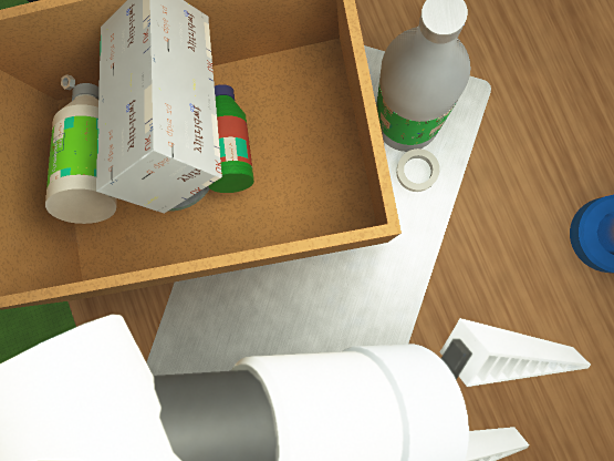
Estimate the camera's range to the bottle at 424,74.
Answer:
~18.5 inches
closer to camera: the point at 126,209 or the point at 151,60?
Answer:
the point at 151,60
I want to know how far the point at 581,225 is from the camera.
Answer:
~25.3 inches
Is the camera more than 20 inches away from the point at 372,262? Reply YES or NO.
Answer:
YES
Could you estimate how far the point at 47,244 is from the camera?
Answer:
~25.5 inches
